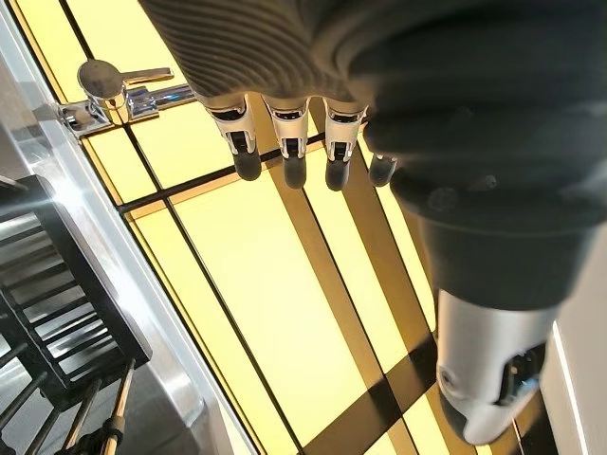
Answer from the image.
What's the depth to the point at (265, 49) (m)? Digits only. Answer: 0.069
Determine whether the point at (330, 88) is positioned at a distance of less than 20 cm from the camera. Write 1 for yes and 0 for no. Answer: 1
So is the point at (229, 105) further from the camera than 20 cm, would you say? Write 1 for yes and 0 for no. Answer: 0
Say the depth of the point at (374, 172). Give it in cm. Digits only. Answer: 17.8
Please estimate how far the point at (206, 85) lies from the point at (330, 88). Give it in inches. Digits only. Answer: 1.5
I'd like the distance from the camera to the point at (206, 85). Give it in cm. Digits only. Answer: 8.9
